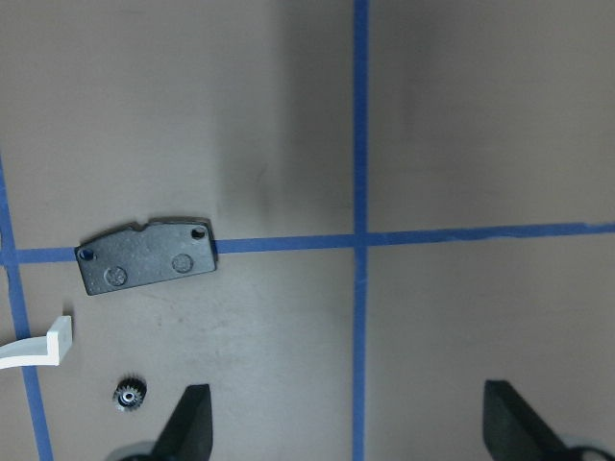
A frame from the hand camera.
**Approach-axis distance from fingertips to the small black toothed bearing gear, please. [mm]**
163 mm

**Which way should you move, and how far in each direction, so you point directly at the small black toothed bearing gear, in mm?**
149 mm left / 83 mm down

